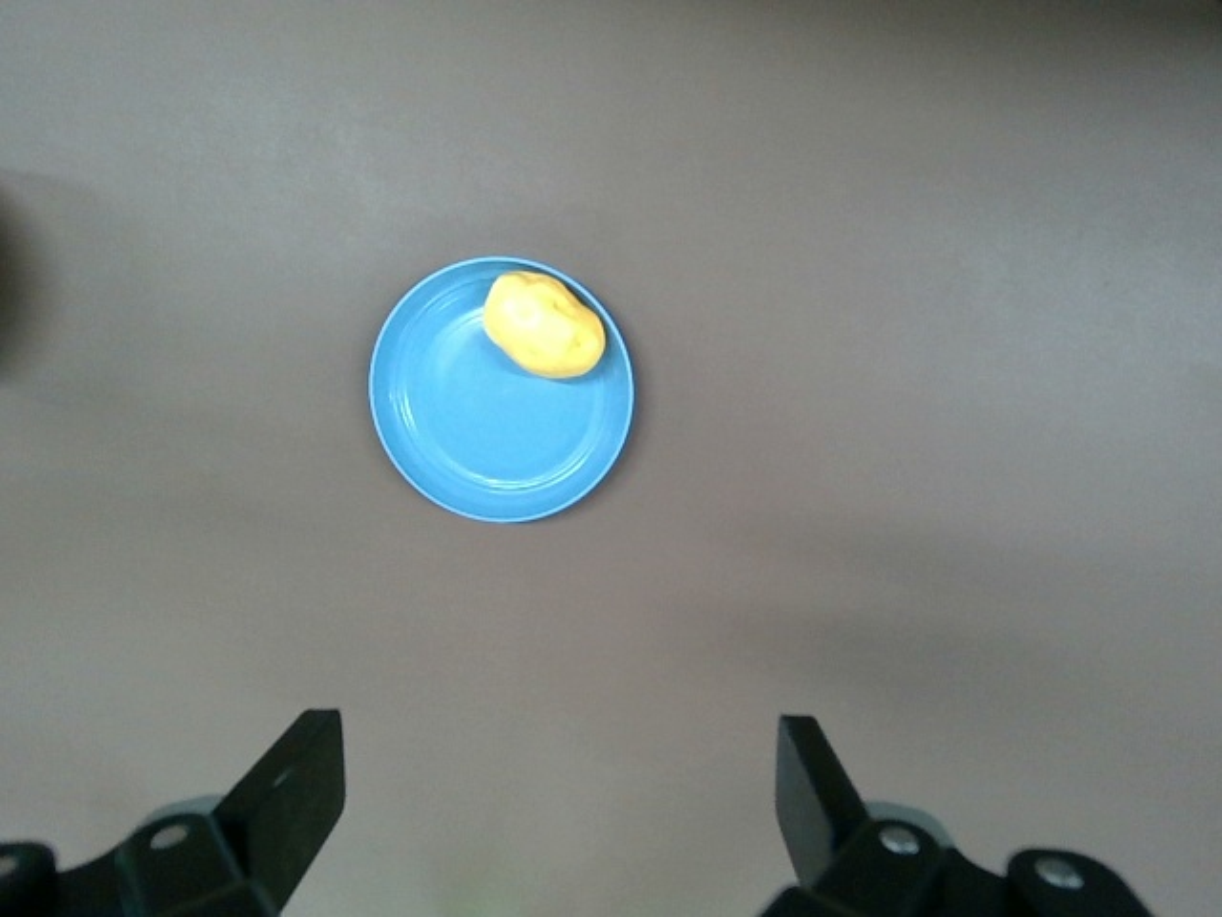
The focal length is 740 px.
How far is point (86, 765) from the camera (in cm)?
64.4
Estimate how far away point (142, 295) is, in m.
0.57
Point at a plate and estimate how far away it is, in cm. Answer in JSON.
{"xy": [503, 444], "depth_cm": 57.5}
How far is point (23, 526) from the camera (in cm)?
60.9
